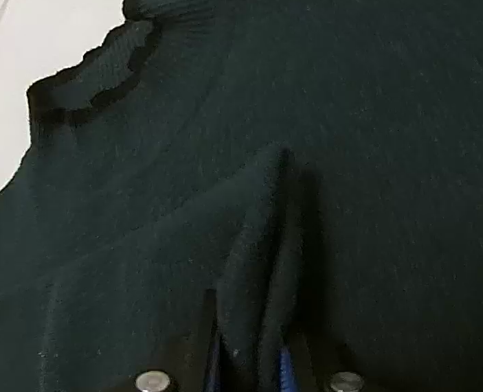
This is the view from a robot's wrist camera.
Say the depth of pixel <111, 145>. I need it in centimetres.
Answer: 20.3
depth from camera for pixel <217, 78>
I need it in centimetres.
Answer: 17.0
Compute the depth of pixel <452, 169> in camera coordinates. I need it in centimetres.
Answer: 10.7
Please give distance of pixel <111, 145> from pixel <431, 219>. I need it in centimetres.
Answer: 15.3
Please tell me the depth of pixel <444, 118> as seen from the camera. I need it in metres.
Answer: 0.112
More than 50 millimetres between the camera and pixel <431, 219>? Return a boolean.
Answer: True
